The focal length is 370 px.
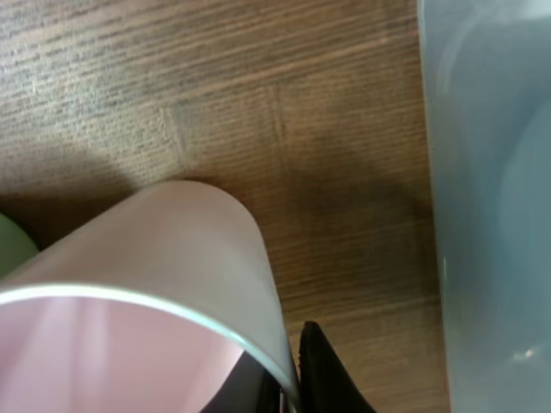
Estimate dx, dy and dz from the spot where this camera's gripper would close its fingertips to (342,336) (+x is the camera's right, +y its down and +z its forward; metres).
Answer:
(0.027, 0.025, 0.072)

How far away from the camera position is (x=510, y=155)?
138mm

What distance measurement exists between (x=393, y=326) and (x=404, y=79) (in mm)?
106

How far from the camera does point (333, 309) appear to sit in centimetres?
16.2

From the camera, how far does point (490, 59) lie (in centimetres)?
12.6

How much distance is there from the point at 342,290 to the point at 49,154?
12.5 centimetres

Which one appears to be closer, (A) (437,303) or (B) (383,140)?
(B) (383,140)

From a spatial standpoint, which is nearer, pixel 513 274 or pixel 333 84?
pixel 333 84

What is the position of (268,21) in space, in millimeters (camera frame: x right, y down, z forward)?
(-2, -61, 123)

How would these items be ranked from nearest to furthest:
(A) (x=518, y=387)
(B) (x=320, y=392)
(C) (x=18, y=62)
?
(B) (x=320, y=392) → (C) (x=18, y=62) → (A) (x=518, y=387)

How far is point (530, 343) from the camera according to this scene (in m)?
0.17

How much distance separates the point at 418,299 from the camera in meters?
0.16

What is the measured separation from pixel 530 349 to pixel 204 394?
0.15 m

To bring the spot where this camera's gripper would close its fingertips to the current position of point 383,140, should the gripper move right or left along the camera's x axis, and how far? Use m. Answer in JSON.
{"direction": "right", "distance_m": 0.037}

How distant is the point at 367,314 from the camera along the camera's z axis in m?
0.16

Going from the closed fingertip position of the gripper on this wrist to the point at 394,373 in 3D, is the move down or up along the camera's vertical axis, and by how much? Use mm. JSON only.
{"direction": "down", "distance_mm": 47}

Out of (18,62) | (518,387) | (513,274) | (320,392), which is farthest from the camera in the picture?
(518,387)

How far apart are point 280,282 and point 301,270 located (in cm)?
1.0

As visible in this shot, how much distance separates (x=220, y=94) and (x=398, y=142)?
67 mm

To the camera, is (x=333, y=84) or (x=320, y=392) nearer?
(x=320, y=392)

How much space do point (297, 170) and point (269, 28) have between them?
50 mm

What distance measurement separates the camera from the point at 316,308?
0.16 m

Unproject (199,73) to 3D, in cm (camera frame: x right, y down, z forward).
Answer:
(-2.6, -4.5, 12.8)

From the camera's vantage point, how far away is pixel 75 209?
145mm

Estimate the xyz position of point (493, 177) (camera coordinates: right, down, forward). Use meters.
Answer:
(0.085, -0.011, 0.141)

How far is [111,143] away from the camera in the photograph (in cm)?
13.6

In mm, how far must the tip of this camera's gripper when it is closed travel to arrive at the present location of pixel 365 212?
68
